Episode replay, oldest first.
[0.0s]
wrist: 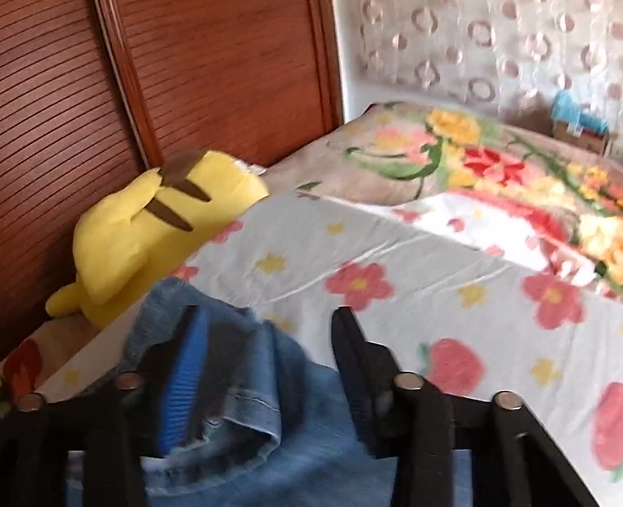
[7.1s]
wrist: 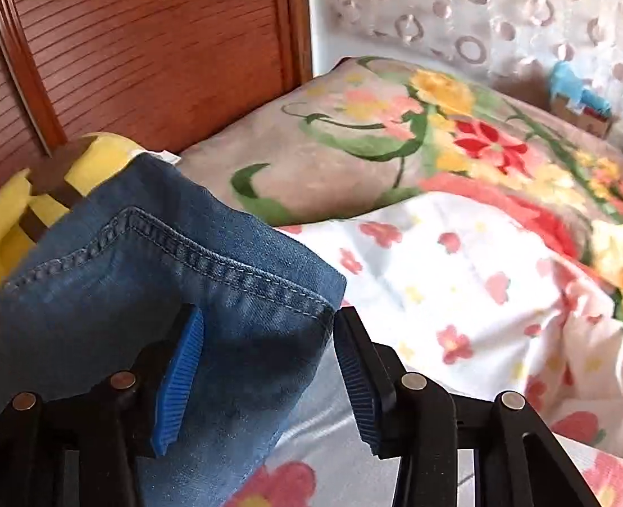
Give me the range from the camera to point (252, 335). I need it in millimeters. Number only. 118
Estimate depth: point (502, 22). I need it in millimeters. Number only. 1060
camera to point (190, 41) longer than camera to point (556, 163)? Nope.
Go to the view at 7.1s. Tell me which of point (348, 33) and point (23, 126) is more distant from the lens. point (348, 33)
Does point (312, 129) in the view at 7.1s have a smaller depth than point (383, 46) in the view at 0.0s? Yep.
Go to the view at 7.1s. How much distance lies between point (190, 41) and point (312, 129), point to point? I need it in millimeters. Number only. 286
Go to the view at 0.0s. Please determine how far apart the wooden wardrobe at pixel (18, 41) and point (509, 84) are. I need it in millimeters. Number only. 1920
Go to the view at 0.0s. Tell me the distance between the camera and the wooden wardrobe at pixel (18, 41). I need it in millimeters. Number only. 351
